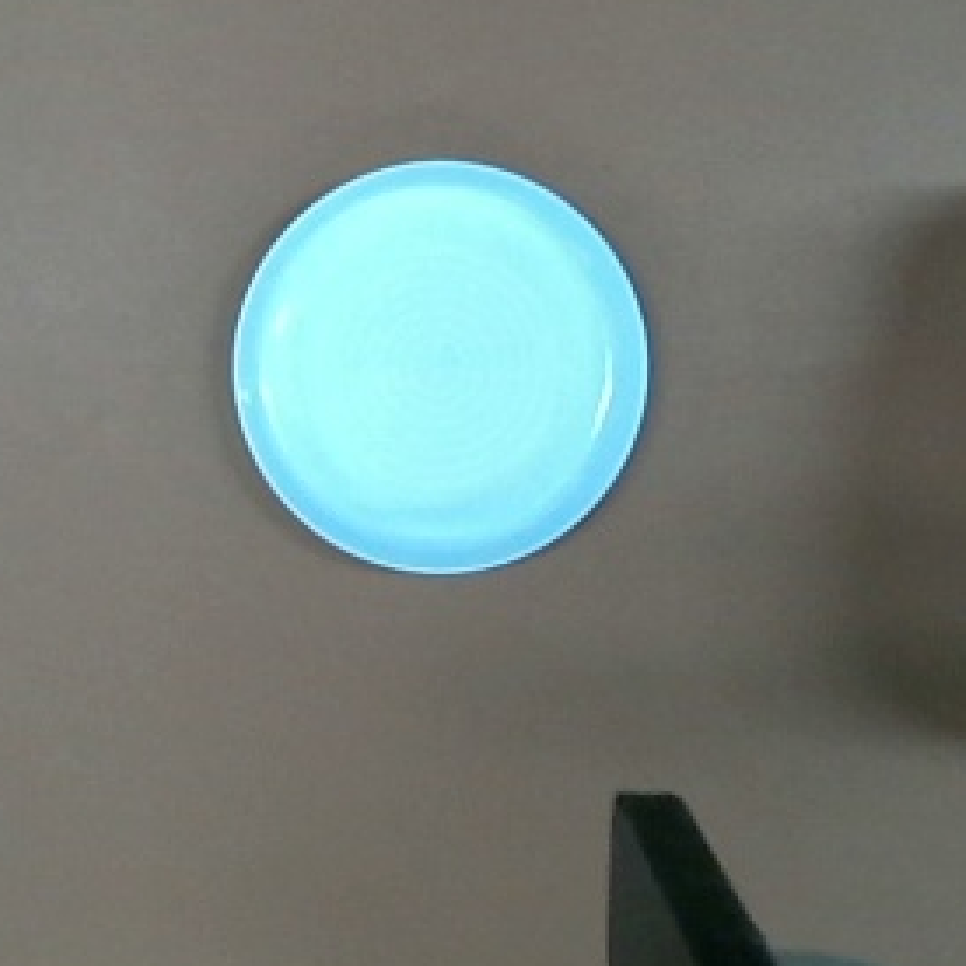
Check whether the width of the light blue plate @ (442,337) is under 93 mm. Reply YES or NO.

NO.

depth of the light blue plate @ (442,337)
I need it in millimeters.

625 mm.

